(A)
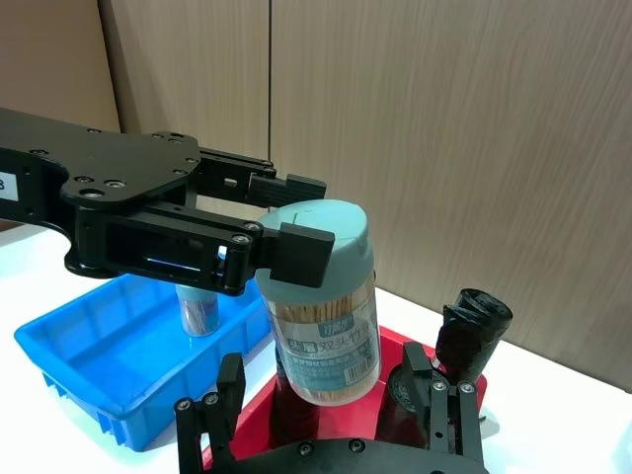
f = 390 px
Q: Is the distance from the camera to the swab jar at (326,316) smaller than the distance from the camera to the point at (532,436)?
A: Yes
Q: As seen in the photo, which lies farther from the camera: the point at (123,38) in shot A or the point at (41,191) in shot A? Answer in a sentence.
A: That would be the point at (123,38) in shot A.
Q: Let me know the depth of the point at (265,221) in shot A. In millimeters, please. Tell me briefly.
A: 168 millimeters or so.
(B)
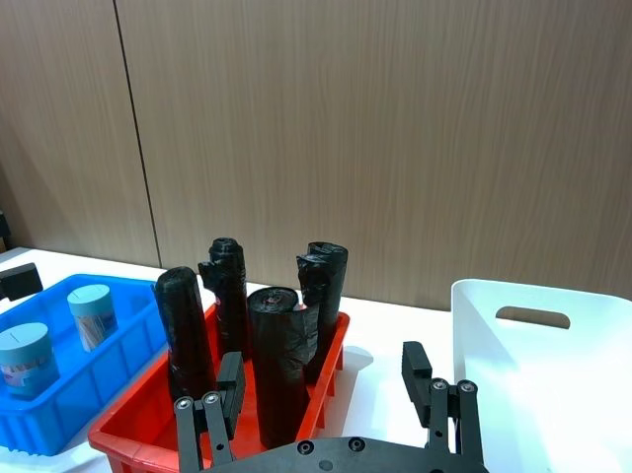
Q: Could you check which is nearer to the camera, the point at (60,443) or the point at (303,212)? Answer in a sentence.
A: That's the point at (60,443).
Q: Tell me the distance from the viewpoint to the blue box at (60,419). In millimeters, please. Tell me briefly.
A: About 384 millimeters.
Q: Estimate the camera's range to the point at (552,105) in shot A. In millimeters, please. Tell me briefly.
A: 407 millimeters from the camera.
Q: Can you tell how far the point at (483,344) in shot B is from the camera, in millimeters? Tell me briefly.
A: Somewhere near 482 millimeters.
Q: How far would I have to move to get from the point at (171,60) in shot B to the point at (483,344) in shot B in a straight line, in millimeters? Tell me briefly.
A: Around 613 millimeters, point to point.
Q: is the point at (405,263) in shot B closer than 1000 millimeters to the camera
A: Yes
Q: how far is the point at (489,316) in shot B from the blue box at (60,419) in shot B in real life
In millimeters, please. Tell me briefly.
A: About 482 millimeters, straight-line.
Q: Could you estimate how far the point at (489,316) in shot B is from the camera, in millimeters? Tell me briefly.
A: Maybe 468 millimeters.
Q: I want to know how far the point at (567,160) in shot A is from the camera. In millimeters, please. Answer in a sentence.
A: The depth is 418 millimeters.
